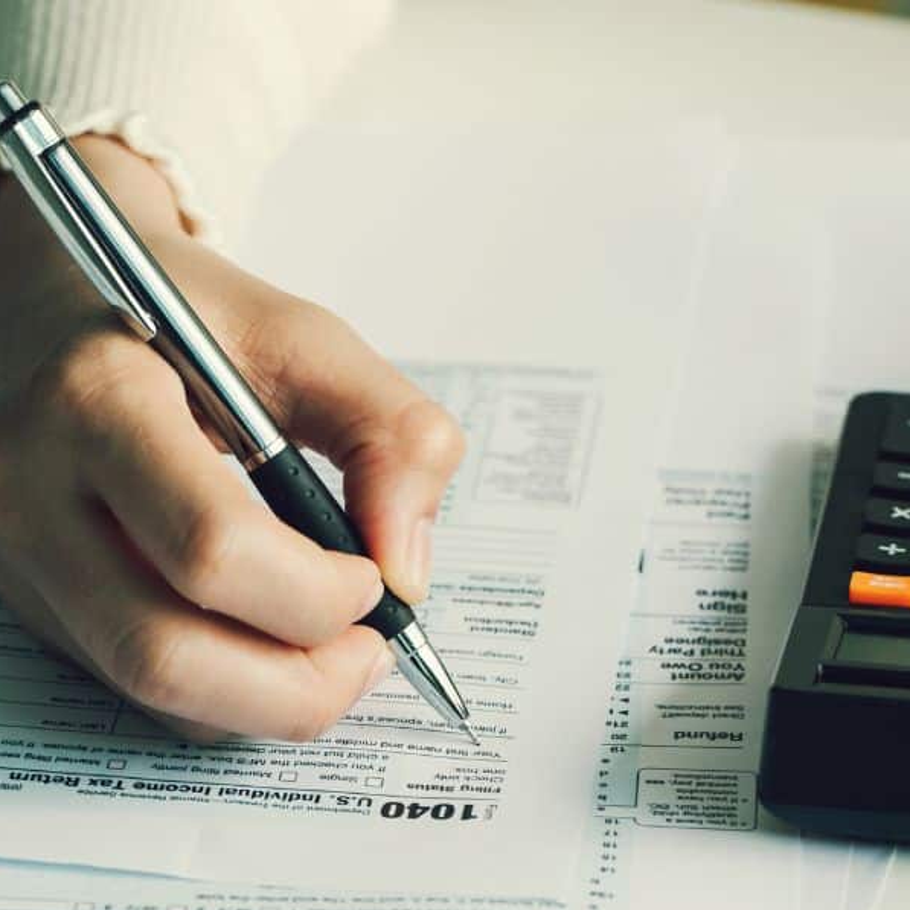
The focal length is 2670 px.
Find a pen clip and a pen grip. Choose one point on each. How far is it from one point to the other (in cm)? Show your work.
Pen clip: at (60, 201), depth ≈ 42.7 cm
Pen grip: at (322, 523), depth ≈ 44.2 cm
Gap in the image plane ≈ 6.6 cm
Depth gap = 44.2 - 42.7 = 1.5 cm
Distance = sqrt(gap in the image plane^2 + depth gap^2) = sqrt(6.6^2 + 1.5^2) = 6.8 cm
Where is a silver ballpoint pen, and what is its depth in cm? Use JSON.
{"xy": [197, 366], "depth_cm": 43.8}
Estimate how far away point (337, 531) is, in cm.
44.4
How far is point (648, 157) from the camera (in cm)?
61.5
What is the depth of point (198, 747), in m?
0.454
